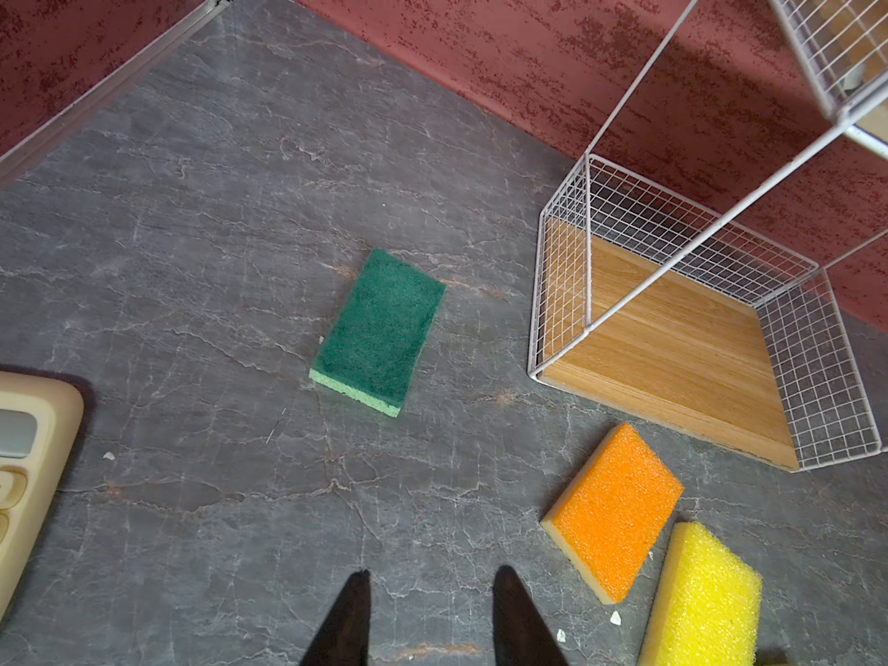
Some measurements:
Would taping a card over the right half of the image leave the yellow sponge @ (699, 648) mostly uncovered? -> No
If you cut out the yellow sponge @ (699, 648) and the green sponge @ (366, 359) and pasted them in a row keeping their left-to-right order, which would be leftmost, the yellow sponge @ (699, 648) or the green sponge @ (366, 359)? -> The green sponge
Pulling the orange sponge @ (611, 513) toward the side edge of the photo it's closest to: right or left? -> Right
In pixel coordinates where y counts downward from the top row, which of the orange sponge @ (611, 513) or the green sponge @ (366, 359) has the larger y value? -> The orange sponge
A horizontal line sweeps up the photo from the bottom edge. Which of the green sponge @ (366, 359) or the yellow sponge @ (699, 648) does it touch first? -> The yellow sponge
